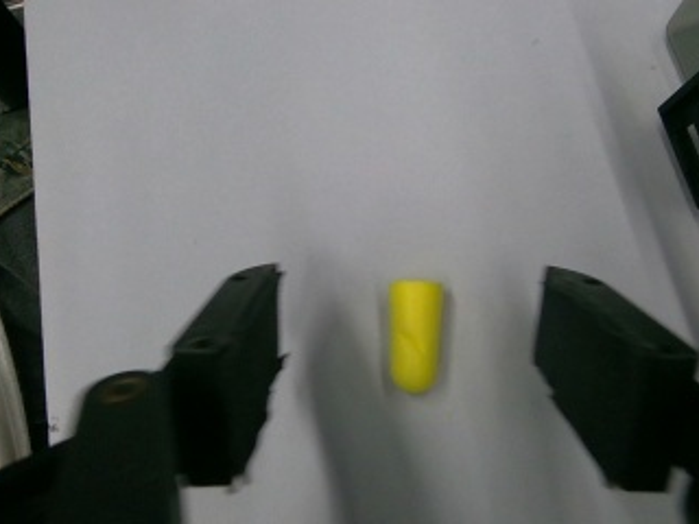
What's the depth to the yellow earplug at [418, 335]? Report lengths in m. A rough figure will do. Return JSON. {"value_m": 0.11}
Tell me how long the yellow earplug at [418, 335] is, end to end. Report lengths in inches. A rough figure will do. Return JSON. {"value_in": 1}
